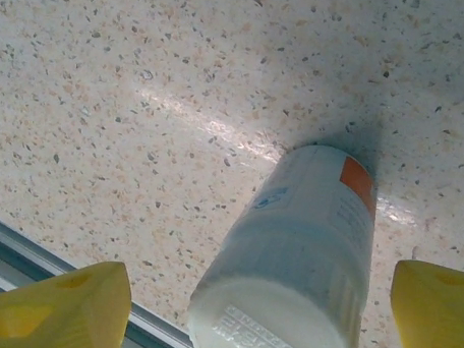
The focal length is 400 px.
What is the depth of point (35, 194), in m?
0.22
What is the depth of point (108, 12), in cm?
17.2
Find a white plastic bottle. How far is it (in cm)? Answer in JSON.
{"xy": [278, 302], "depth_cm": 9.2}
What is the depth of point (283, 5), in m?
0.15
